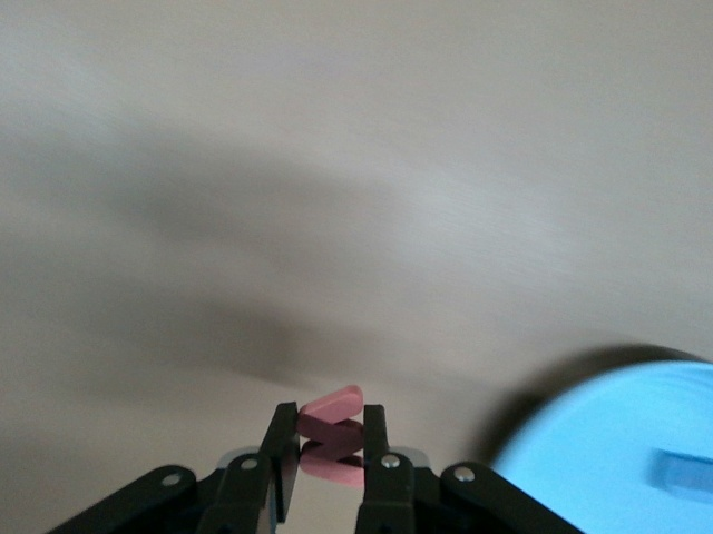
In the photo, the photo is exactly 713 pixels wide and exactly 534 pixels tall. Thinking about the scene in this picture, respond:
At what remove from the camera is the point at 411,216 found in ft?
0.73

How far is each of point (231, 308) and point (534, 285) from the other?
16.1 cm

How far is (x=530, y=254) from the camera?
22.8cm

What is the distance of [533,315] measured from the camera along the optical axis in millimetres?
233

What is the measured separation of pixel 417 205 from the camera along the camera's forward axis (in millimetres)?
222

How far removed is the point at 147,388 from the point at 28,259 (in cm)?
8.9

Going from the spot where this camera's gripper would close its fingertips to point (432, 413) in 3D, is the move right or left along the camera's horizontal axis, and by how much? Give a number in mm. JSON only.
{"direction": "right", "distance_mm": 51}

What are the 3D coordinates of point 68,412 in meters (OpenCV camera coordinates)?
(-0.155, 0.077, 0.228)

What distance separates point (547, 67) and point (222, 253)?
19.0 cm

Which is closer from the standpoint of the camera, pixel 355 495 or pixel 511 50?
pixel 511 50

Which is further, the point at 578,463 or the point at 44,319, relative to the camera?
the point at 578,463

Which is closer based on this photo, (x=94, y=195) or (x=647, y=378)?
(x=94, y=195)

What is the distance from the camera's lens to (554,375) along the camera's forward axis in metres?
0.24

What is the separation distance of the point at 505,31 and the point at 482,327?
0.15 m

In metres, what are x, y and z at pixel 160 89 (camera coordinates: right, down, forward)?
(-0.096, -0.087, 0.208)

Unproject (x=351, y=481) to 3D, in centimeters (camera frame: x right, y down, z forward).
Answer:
(-0.3, 7.5, 15.1)

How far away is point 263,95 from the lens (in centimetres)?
21.1

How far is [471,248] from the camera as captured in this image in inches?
8.91

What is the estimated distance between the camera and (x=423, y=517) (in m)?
0.11

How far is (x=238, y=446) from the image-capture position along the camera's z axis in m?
0.23

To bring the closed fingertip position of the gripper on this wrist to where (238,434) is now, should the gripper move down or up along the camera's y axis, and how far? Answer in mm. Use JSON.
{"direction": "down", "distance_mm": 31}

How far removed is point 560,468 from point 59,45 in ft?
1.11

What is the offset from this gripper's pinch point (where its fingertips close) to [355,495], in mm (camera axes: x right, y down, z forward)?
(9, 68, 77)

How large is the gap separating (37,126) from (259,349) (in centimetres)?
15.4

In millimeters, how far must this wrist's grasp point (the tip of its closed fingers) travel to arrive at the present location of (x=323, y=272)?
84
